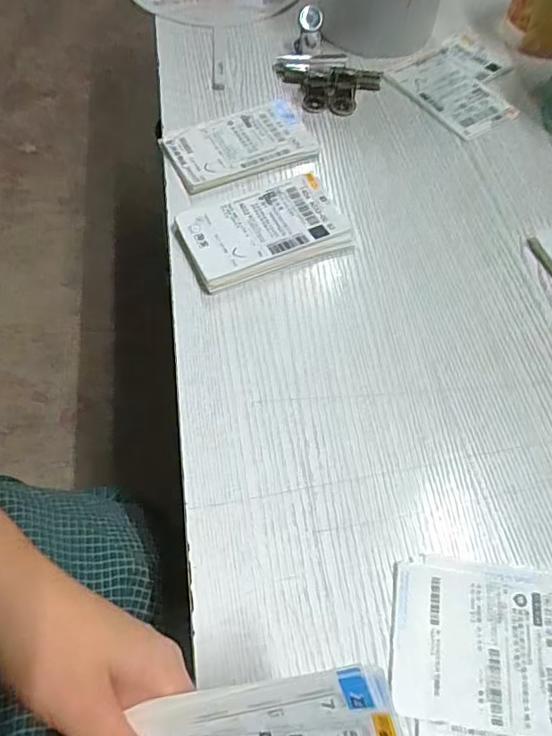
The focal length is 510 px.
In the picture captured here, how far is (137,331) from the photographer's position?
115.2cm

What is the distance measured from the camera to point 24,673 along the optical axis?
0.220m

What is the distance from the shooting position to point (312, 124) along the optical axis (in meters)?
0.505

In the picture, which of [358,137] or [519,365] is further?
[358,137]

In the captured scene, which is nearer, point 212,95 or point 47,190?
point 212,95

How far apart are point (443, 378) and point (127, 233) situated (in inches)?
44.06

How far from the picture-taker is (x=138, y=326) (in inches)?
45.63

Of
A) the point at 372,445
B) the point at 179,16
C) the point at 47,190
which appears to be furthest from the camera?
the point at 47,190

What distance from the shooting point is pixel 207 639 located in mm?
297

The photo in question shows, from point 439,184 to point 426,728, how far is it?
419 mm

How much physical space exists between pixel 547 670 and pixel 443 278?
276 millimetres

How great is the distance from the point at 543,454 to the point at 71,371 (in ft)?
3.239

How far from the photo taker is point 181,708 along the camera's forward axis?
22.2cm

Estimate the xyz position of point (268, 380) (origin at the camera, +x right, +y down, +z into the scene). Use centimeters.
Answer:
(-0.6, 0.9, 37.4)

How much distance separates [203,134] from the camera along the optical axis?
0.483 metres

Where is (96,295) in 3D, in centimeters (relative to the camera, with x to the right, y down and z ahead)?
(-42.6, -17.3, 121.0)

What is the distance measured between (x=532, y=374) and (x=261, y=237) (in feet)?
0.777

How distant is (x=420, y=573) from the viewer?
0.311 metres

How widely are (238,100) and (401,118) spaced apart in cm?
17.2

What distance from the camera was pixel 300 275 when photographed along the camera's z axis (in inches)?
16.59

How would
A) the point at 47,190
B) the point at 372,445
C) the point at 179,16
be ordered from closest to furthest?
the point at 372,445 < the point at 179,16 < the point at 47,190

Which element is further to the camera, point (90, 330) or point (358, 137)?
point (90, 330)

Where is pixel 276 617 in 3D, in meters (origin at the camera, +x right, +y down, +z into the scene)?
(0.000, 0.145, 0.303)
